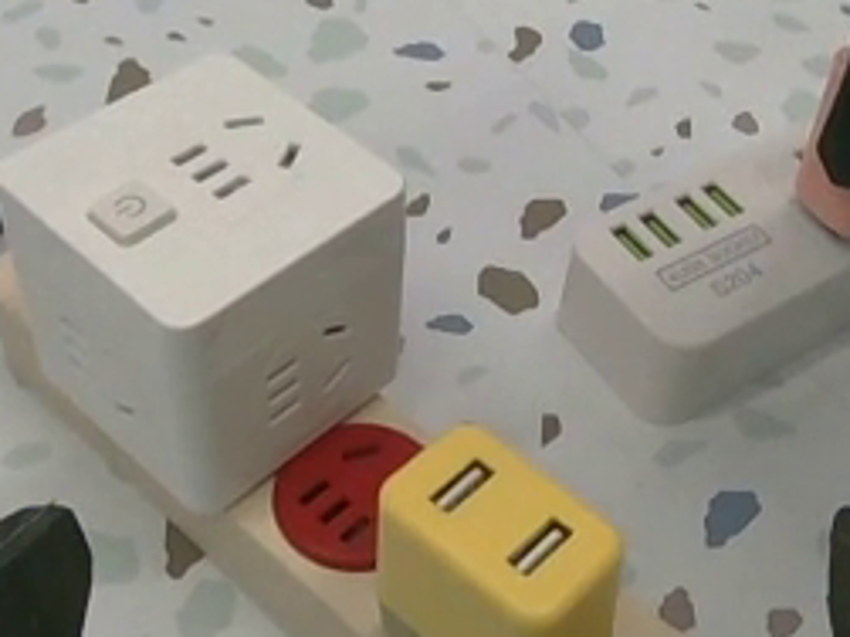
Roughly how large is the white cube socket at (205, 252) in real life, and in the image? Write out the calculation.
Real size: about 7.9 cm
Opposite edges: (100, 113), (333, 421)
Apparent size = sqrt((333 - 100)^2 + (421 - 113)^2) = 386 px
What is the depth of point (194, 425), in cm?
24.9
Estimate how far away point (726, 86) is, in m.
0.43
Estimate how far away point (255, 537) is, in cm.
27.3
